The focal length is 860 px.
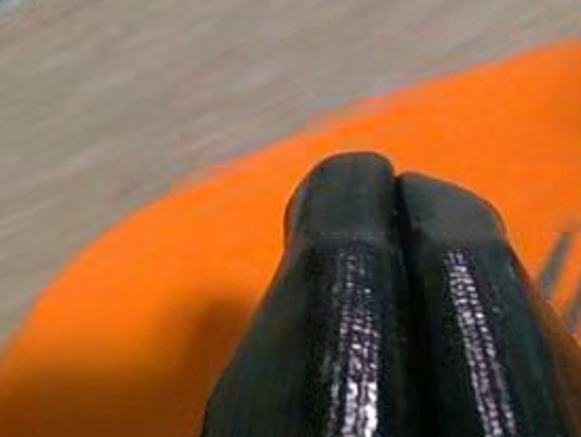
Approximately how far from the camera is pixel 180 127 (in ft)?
0.86

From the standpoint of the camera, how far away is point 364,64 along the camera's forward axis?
0.25 metres

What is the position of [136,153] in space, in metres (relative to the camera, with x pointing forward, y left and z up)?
(0.262, 0.046, 0.020)

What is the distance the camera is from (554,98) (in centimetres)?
19.5

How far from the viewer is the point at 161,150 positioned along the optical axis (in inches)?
10.14

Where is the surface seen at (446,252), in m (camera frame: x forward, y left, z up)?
(0.077, -0.014, -0.003)

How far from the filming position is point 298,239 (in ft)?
0.27

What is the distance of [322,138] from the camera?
0.21m

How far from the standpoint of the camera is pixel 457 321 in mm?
69

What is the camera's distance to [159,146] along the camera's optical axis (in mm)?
259

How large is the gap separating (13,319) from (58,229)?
0.03 metres

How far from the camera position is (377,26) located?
0.26m

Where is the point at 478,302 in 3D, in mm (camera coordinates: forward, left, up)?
(71, -16, -7)
